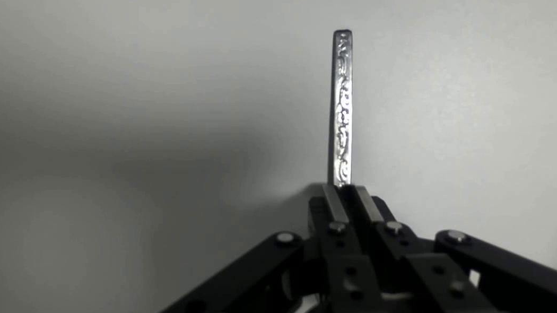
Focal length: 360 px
the silver handle @ (x=342, y=112) / pixel (x=393, y=53) distance (m):
0.035
pixel (x=416, y=166) / pixel (x=34, y=154) distance (m):
0.181
pixel (x=554, y=289) / pixel (x=110, y=165) distance (m):
0.173
pixel (x=301, y=95) / pixel (x=169, y=157) distance (m):
0.068
pixel (x=554, y=289) or pixel (x=169, y=157) farther away:
pixel (x=169, y=157)
the silver handle @ (x=342, y=112) depth from viewpoint (m):
0.167
range to pixel (x=393, y=53) (m):
0.167
